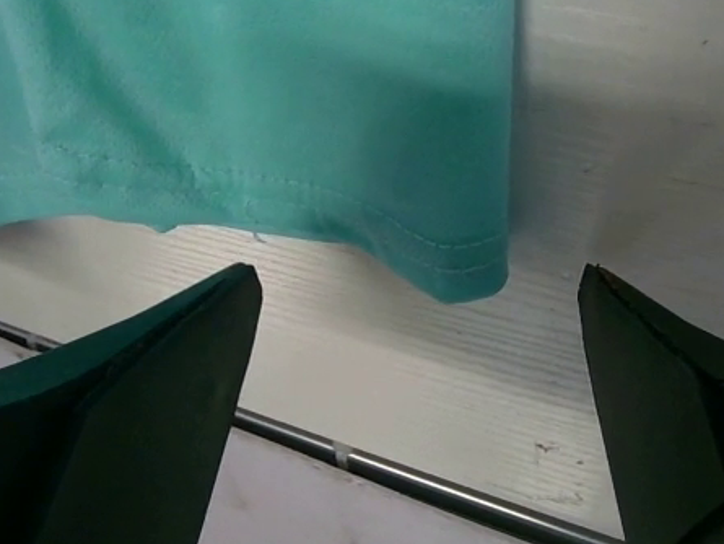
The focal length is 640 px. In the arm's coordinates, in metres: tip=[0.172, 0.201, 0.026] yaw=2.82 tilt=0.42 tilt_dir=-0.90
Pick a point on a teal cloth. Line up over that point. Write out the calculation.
Teal cloth: pixel (205, 17)
Going straight down, the gripper lands at: (428, 266)
Error right in the picture ≈ -0.055 m
Error up in the picture ≈ 0.052 m
Picture right, in the arm's axes = (cos(yaw), sin(yaw)) = (cos(2.82), sin(2.82)) = (-0.949, 0.316)
Picture up, in the arm's axes = (-sin(yaw), cos(yaw)) = (-0.316, -0.949)
Move = error right × picture right + error up × picture up = -0.055 × (-0.949, 0.316) + 0.052 × (-0.316, -0.949) = (0.036, -0.067) m
Goal = tip + move = (0.172, 0.201) + (0.036, -0.067) = (0.208, 0.134) m
Distance to move = √(0.036² + (-0.067)²) = 0.076 m
Lined up before moving (within 0.02 m)? 0.076 ≥ 0.02, so no
